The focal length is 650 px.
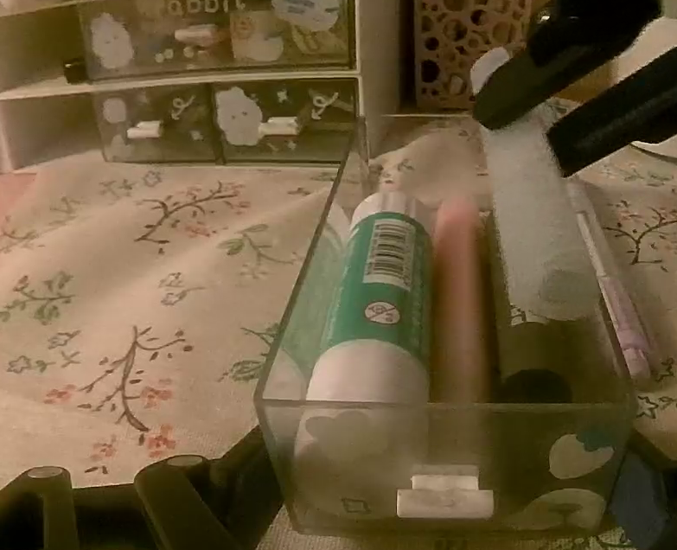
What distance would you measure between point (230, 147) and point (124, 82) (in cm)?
6.5

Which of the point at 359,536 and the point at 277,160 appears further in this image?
the point at 277,160

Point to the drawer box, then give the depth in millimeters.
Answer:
(443, 451), 104 millimeters

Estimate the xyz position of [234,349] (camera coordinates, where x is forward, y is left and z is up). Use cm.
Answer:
(19.1, 3.1, -2.2)

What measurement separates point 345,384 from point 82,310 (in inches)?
5.59

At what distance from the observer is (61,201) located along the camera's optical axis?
294 millimetres

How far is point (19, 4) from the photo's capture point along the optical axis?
0.899ft

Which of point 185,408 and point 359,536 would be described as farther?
point 185,408

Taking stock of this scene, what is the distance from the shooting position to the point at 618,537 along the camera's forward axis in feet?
0.410

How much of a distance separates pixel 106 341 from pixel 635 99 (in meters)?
0.171

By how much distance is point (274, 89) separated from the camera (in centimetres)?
28.3

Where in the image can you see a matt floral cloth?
[89,322]

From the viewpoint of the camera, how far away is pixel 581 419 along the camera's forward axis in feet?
0.339

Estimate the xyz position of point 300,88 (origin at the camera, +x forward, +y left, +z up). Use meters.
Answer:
(0.281, 0.019, 0.083)

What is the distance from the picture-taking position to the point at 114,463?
15.8 centimetres

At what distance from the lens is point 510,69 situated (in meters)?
0.141

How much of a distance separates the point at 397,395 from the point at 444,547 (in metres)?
0.047

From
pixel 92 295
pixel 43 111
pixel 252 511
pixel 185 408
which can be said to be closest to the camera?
pixel 252 511

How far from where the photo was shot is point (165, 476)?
0.094 m
